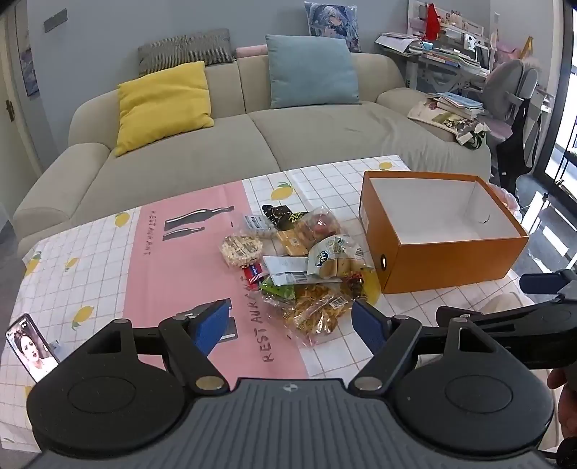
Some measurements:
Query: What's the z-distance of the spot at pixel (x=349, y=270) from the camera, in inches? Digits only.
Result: 15.4
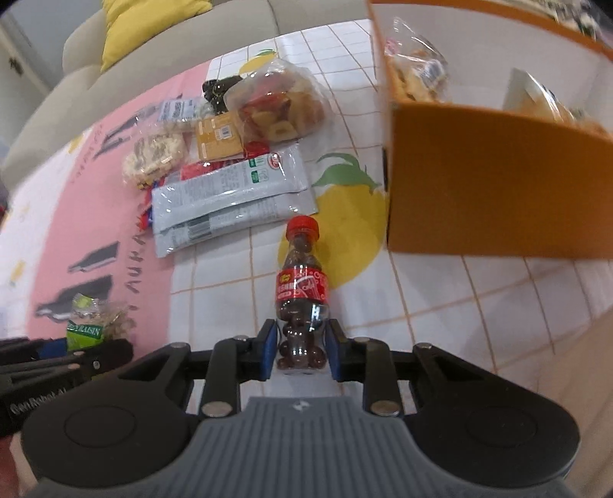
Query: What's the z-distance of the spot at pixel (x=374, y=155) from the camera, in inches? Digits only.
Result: 8.8
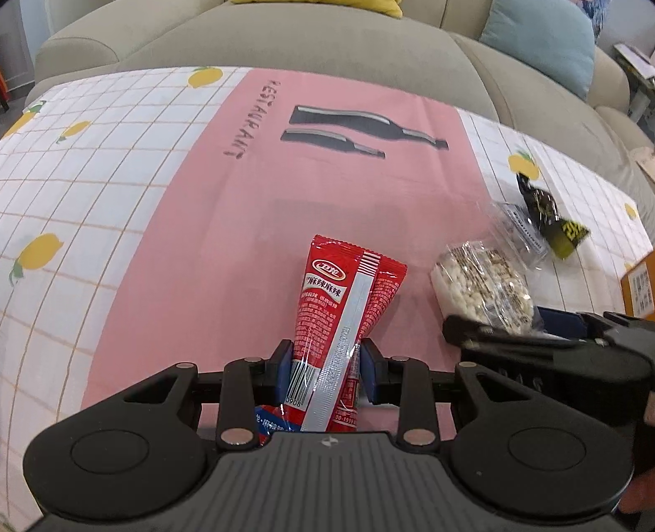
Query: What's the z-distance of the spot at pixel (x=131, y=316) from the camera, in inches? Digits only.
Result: 6.6
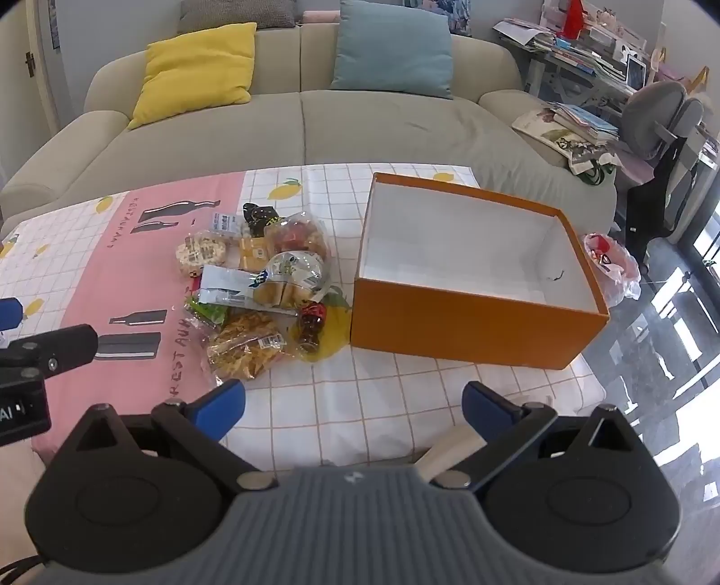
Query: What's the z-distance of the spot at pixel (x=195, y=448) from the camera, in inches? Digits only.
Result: 2.6
